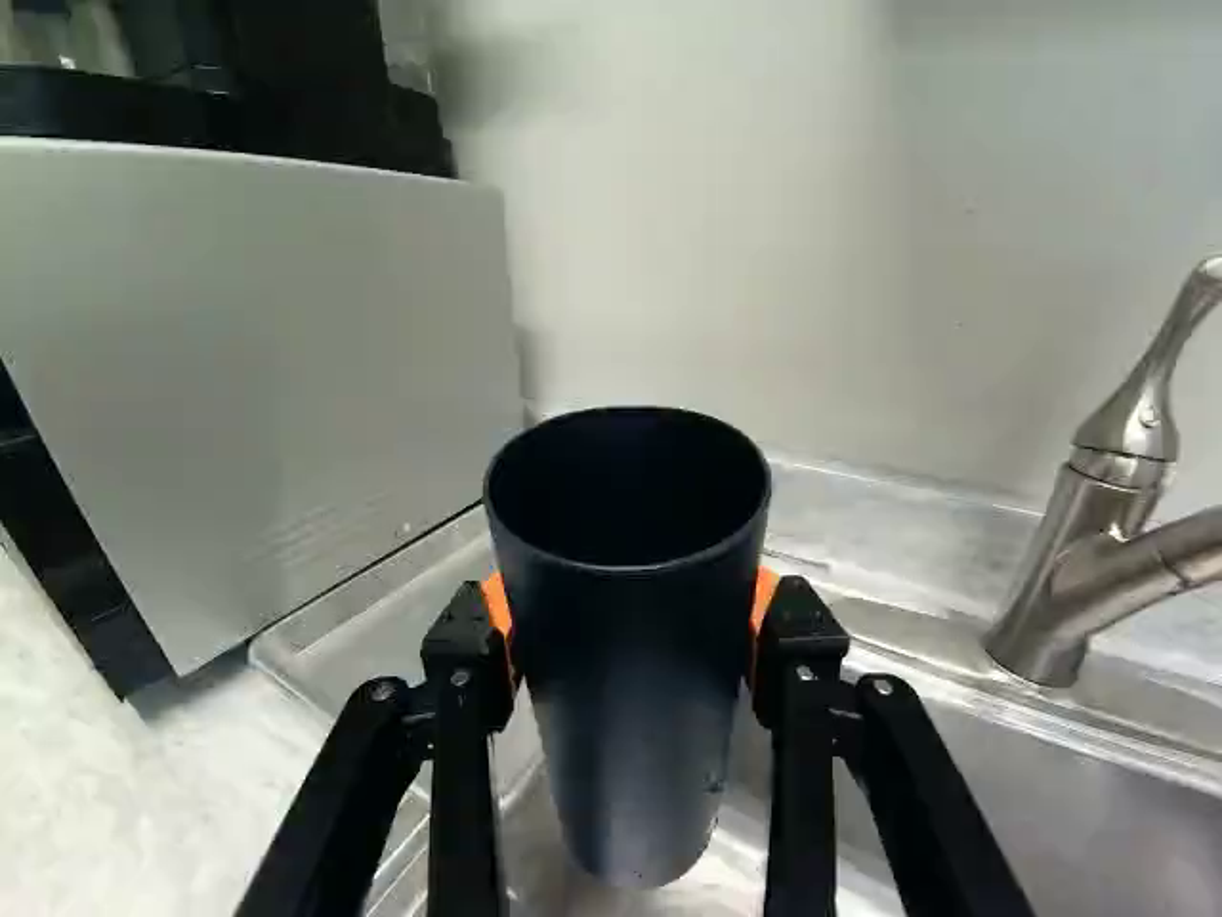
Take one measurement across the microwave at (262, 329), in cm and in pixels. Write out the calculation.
Real size ≈ 30.3 cm
Edges: (262, 157), (262, 627)
Size in pixels = 627 - 157 = 470 px
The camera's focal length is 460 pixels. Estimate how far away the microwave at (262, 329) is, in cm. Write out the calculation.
Distance from the camera = focal length · real size / size in pixels = 460 · 30.3 / 470 = 29.7 cm
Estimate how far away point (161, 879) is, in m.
0.211
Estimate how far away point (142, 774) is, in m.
0.258
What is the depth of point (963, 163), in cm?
31.6
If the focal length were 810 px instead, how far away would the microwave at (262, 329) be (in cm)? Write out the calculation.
Distance from the camera = focal length · real size / size in pixels = 810 · 30.3 / 470 = 52.2 cm
